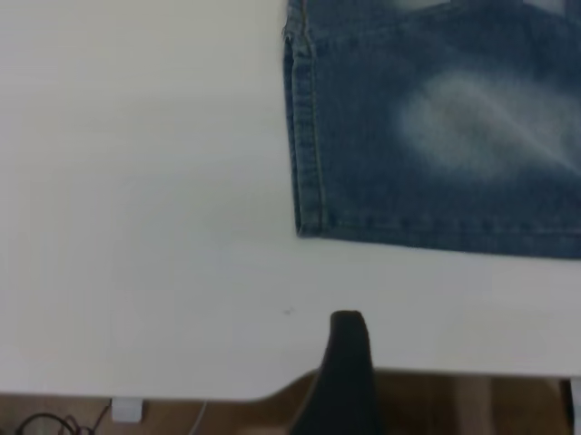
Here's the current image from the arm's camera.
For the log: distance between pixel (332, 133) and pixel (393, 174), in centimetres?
Close to 5.9 centimetres.
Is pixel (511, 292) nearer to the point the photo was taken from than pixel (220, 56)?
Yes.
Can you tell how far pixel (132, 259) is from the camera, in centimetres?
Around 40.7 centimetres.
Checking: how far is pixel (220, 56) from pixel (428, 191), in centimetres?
My estimate is 21.4 centimetres.
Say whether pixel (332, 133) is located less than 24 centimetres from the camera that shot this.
No.
